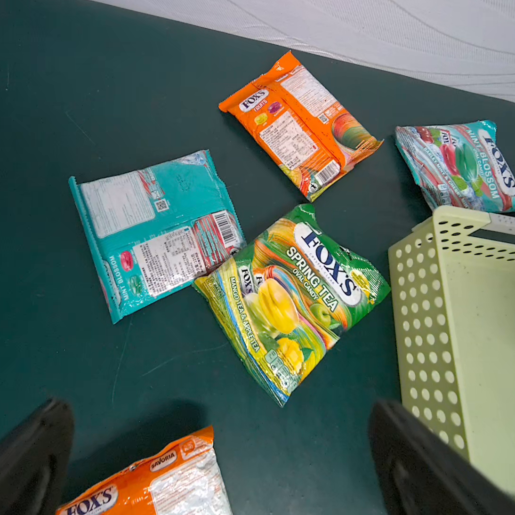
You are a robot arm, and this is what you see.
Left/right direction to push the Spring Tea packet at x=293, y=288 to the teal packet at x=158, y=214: left.
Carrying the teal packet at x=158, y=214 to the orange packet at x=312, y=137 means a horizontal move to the right in the frame.
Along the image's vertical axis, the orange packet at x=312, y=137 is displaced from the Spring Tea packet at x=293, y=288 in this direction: up.
